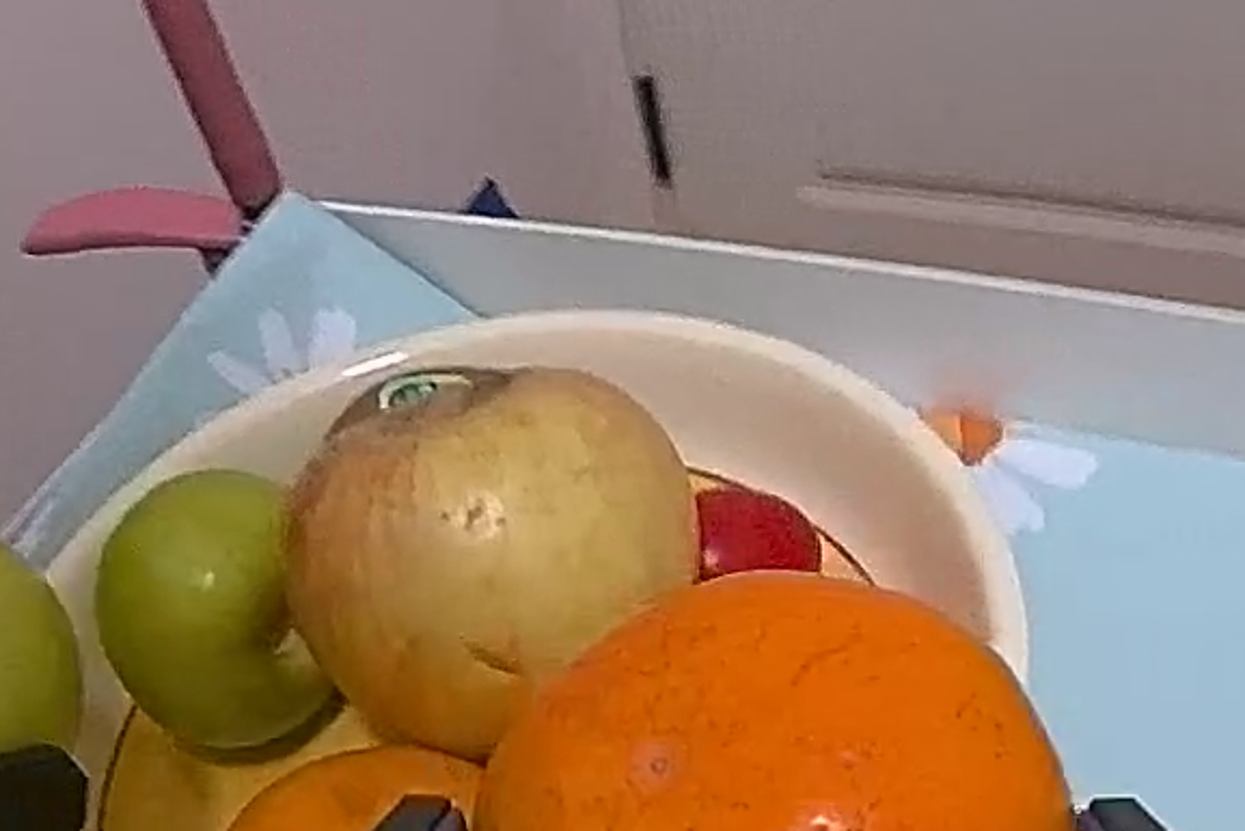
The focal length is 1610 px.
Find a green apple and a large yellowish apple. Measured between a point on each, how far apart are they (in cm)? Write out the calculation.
Green apple: pixel (190, 605), depth ≈ 28.1 cm
Large yellowish apple: pixel (477, 516), depth ≈ 24.7 cm
Gap across the image ≈ 6.3 cm
Depth gap = 28.1 − 24.7 = 3.4 cm
Total distance = √(gap across the image² + depth gap²) = √(6.3² + 3.4²) = 7.2 cm
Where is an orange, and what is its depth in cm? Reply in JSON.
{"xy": [777, 829], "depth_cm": 12.0}
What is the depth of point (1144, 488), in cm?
33.7
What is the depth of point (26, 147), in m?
0.863
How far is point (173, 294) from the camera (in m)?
1.011
